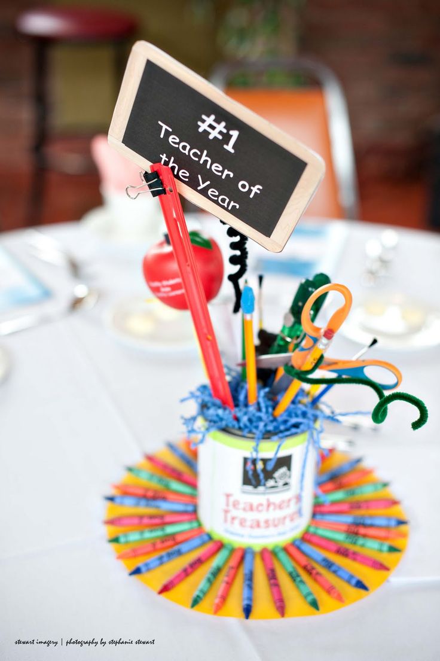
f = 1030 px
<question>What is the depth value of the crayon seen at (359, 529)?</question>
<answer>It's roughly 100.3 centimetres from the lens.</answer>
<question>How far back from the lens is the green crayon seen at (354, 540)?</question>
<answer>The camera is 99.3 centimetres from the green crayon seen at (354, 540).</answer>
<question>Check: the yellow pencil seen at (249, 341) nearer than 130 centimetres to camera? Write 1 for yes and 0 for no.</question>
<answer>1</answer>
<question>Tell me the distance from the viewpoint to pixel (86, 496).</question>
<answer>About 105.8 centimetres from the camera.</answer>
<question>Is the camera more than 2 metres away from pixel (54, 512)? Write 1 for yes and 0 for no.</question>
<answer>0</answer>
